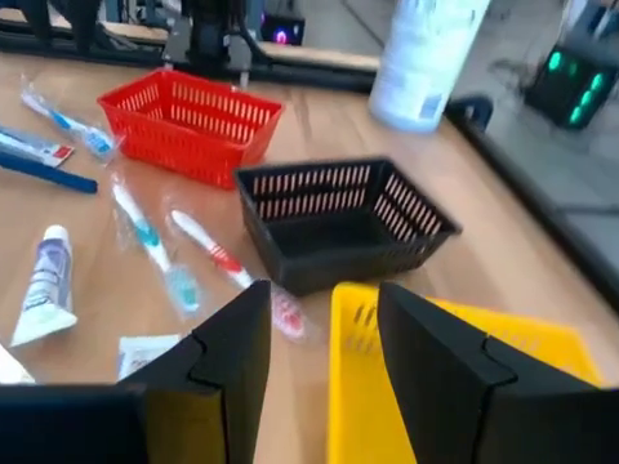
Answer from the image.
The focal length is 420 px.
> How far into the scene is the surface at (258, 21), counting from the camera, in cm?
206.5 cm
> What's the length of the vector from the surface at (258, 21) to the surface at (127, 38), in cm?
164.0 cm
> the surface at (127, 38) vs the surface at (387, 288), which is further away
the surface at (127, 38)
